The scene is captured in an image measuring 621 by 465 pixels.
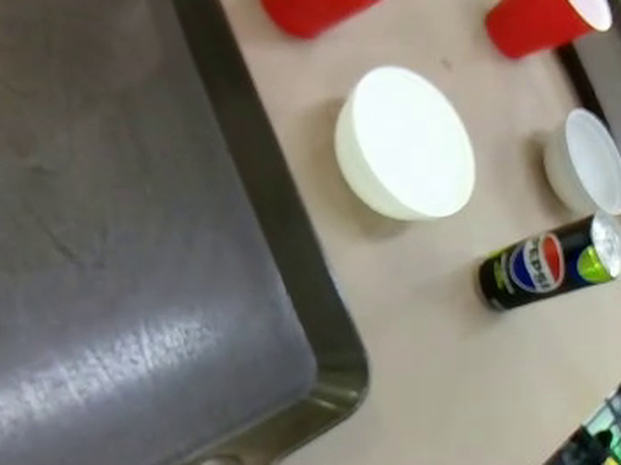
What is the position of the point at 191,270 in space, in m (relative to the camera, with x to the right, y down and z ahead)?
(-0.067, 0.021, 0.357)

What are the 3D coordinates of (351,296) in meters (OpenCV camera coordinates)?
(0.027, 0.042, 0.416)

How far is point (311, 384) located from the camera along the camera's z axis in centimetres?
38.0

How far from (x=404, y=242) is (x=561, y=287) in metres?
0.12

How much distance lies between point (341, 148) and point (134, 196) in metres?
0.14

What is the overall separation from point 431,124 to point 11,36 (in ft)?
0.94

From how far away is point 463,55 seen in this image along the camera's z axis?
0.59 metres

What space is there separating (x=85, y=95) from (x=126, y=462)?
0.661ft

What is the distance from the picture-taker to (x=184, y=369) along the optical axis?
1.099 ft

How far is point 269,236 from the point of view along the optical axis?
39.5cm

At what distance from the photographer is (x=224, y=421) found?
33.9 centimetres

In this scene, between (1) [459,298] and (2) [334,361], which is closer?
(2) [334,361]

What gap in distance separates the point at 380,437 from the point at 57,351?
20.8 centimetres

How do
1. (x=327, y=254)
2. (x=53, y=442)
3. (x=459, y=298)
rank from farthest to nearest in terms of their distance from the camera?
1. (x=459, y=298)
2. (x=327, y=254)
3. (x=53, y=442)

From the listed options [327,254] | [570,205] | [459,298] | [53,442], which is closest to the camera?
[53,442]

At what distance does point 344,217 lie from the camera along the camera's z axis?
1.434ft

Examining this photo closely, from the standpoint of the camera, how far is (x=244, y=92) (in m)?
0.39

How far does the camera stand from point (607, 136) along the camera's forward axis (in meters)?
0.63

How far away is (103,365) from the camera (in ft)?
1.01

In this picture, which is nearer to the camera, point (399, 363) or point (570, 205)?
point (399, 363)

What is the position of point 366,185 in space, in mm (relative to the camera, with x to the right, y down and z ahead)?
(36, -31, 420)

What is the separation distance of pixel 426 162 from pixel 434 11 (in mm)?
230
